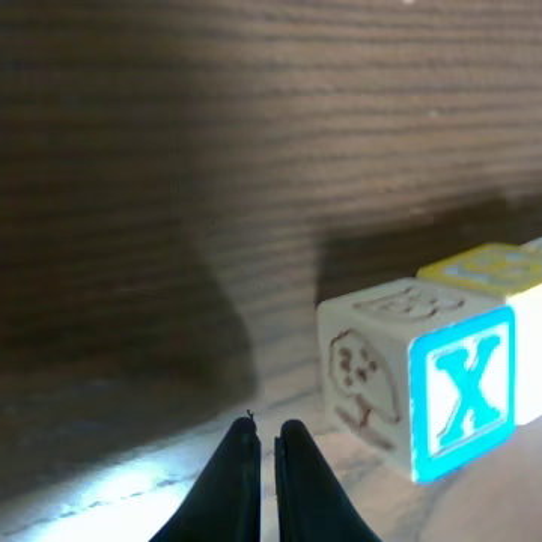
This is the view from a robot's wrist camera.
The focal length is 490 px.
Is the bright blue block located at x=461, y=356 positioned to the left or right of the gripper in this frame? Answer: It's right for the bright blue block located at x=461, y=356.
